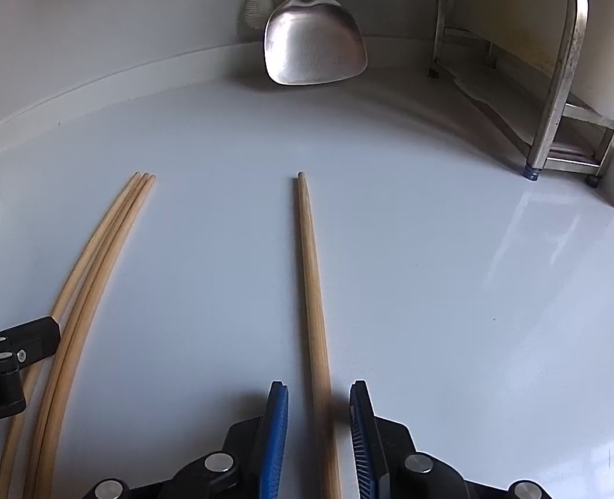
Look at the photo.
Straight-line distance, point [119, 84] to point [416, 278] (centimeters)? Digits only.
41.6
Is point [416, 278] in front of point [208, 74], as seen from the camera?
yes
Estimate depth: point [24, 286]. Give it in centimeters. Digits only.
17.4
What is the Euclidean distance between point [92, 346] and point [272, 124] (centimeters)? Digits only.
21.2
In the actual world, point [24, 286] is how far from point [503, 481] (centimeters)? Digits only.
27.0
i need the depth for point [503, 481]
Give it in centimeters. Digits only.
9.3
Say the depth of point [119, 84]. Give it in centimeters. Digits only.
36.8
